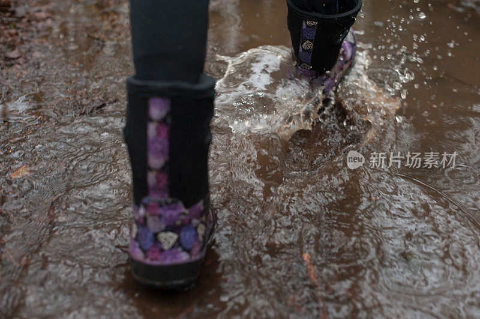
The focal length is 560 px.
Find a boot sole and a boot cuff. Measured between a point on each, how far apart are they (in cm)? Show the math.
Boot sole: at (166, 274), depth ~ 82.7 cm
Boot cuff: at (172, 88), depth ~ 74.8 cm
Gap across the image ~ 26.7 cm
Depth gap = 82.7 - 74.8 = 7.9 cm
Straight-line distance = sqrt(gap across the image**2 + depth gap**2) = sqrt(26.7**2 + 7.9**2) = 27.8 cm
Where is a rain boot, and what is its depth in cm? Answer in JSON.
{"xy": [168, 178], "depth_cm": 79.4}
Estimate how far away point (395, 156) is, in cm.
117.6
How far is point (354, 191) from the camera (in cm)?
105.9
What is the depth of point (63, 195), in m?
1.021
